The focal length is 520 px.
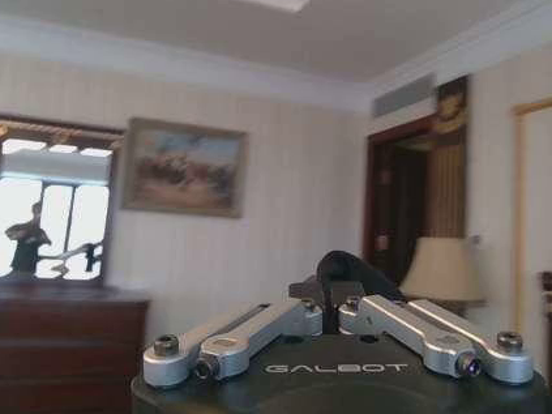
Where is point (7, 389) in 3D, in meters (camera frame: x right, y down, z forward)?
(-1.333, 0.904, 2.648)

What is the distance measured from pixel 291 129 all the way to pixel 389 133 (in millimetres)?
712

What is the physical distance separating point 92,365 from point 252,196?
4.871ft

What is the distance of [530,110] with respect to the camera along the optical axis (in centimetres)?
243.1

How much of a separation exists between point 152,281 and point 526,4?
2.695 metres

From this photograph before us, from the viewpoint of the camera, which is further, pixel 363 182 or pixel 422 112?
pixel 363 182

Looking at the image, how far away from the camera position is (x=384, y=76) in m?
3.679

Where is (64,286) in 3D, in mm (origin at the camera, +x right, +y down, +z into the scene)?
(-1247, 467, 3109)

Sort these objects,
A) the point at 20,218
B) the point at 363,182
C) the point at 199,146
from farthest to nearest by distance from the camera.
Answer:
1. the point at 363,182
2. the point at 199,146
3. the point at 20,218

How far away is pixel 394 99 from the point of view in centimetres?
360.1

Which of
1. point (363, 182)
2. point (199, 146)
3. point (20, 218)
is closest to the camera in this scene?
point (20, 218)

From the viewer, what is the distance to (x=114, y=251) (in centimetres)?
332.0

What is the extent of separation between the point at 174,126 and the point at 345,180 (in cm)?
133.6

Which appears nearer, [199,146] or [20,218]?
[20,218]

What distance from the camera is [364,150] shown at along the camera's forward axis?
395.2 cm

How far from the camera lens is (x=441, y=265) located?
8.256ft

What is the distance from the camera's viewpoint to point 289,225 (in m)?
3.737

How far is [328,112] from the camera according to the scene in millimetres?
3883

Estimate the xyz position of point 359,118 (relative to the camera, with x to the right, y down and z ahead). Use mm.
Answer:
(654, -696, 3977)

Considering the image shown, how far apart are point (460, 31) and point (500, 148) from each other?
0.762 metres

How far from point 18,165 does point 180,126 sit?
3.323 ft

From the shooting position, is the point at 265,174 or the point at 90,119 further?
the point at 265,174

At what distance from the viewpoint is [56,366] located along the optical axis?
2728mm
